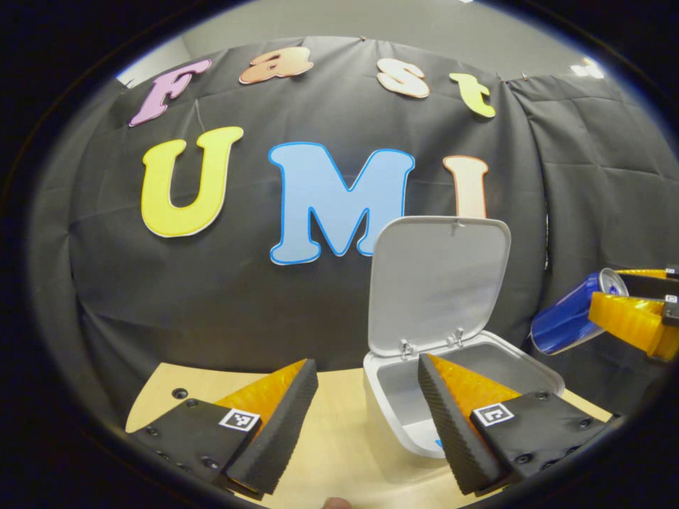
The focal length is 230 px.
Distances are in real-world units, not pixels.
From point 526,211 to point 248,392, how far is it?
0.979 m

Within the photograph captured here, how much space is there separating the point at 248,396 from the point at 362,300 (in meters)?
0.536

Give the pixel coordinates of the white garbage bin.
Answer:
[543,381]

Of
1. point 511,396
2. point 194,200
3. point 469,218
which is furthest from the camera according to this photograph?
point 194,200

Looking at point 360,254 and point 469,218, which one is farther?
point 360,254

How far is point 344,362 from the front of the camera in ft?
2.048

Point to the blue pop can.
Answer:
(566, 323)

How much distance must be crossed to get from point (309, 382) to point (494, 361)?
296 mm

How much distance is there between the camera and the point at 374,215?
22.84 inches

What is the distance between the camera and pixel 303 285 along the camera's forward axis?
0.573 meters

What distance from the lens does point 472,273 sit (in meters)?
0.262

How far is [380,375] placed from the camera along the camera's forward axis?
26.0 cm

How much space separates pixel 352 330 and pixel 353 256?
24.4 cm

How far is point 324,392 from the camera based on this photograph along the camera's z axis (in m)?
0.523

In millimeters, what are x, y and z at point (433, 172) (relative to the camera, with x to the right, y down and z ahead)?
(276, -281, 594)

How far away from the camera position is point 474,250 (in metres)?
0.252

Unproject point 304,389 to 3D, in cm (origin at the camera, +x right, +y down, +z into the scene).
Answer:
(-2.2, 8.7, 10.6)

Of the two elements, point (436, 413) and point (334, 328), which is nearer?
point (436, 413)

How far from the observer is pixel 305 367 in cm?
12.5
